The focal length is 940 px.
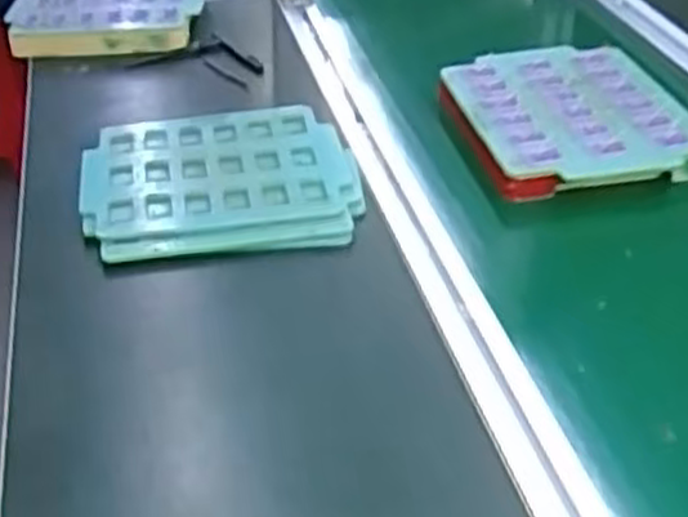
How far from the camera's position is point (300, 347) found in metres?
0.65

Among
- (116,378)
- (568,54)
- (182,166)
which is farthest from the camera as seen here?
(568,54)

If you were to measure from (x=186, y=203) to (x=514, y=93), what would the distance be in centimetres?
33.0

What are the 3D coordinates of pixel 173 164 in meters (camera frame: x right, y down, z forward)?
(-0.150, -0.083, 0.812)

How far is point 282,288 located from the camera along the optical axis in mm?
702

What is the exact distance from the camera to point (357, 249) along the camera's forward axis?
0.73 metres

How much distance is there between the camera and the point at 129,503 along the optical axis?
533mm

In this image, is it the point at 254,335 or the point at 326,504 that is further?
the point at 254,335

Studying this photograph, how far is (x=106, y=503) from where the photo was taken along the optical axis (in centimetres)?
53.1

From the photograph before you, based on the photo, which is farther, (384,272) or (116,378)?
(384,272)

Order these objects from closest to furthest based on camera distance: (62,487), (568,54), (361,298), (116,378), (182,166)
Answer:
(62,487) → (116,378) → (361,298) → (182,166) → (568,54)

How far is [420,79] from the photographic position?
39.19 inches

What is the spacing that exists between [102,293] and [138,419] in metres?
0.15

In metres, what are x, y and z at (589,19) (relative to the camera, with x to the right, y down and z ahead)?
(0.290, -0.287, 1.184)

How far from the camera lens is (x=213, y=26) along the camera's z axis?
3.368 feet

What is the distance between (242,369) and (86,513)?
150mm

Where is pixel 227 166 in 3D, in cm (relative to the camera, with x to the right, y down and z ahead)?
(-10.1, -7.9, 80.8)

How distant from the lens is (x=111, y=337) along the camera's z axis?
0.66 metres

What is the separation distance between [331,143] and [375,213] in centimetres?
9.3

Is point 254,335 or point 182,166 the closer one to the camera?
point 254,335

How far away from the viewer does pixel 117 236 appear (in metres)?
0.72

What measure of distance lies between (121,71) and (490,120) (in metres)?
0.40

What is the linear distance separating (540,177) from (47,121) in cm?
47.4
